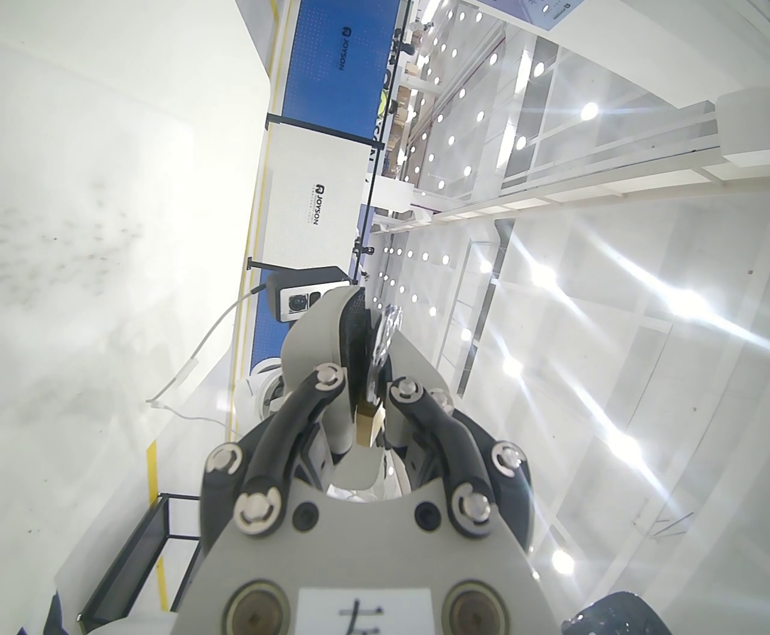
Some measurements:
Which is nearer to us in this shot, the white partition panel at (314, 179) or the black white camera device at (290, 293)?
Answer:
The black white camera device.
